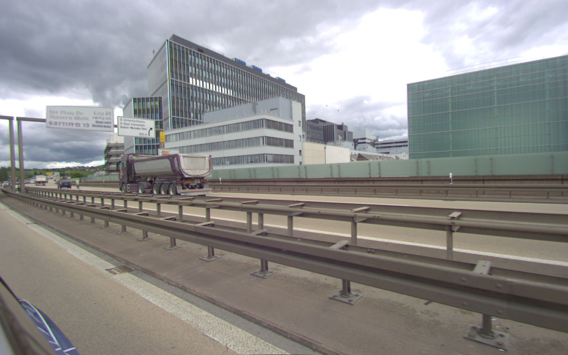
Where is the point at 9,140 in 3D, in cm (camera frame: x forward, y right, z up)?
(2938, -2694, 346)

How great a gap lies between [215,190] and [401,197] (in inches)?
440

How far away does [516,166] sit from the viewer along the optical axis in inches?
566

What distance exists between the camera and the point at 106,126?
35.3m

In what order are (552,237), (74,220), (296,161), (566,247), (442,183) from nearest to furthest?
(552,237), (566,247), (74,220), (442,183), (296,161)

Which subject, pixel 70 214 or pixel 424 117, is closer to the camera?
pixel 70 214

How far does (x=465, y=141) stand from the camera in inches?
1603

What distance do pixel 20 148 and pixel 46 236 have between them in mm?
29633

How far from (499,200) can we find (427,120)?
110 feet

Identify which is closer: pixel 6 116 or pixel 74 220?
pixel 74 220

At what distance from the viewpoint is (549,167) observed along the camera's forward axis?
13.6 meters

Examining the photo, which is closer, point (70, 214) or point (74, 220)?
point (74, 220)

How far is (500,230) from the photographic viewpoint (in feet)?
12.1

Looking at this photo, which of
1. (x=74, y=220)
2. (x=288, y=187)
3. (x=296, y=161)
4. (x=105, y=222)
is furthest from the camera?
(x=296, y=161)

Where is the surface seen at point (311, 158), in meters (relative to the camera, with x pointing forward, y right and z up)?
(79.09, 8.49, 4.72)

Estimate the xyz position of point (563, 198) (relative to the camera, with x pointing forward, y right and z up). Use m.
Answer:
(12.54, 12.06, -0.93)

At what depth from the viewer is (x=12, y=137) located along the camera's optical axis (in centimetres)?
2935

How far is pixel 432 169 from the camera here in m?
16.9

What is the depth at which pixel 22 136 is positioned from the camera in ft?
98.0

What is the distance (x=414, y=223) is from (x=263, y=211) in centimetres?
317

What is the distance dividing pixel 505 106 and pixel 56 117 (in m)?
53.7

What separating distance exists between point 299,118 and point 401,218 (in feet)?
241

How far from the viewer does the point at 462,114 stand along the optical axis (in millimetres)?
40841
